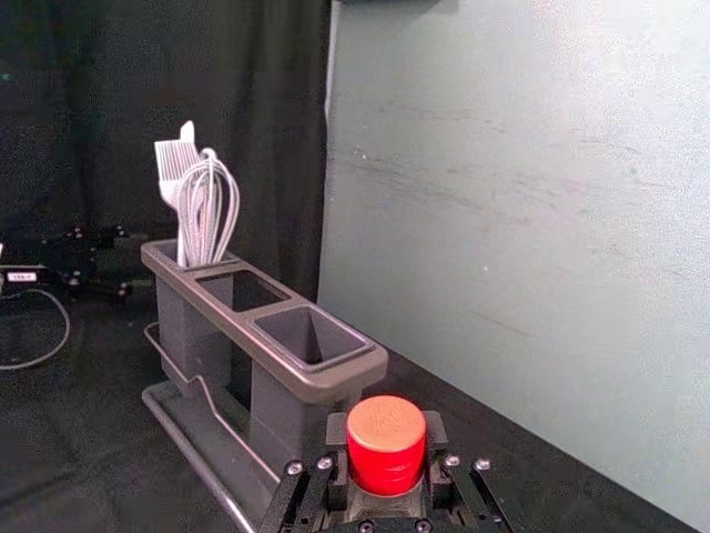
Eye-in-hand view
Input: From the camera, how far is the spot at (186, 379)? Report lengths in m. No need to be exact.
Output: roughly 0.33m
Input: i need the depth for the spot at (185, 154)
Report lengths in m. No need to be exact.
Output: roughly 0.34m
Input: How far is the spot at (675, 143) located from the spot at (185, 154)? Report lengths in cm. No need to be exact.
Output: roughly 59cm
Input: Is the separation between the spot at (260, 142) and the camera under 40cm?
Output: no
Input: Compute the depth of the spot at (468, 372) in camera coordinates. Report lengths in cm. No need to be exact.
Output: roughly 85cm
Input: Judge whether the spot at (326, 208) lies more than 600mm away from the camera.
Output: yes
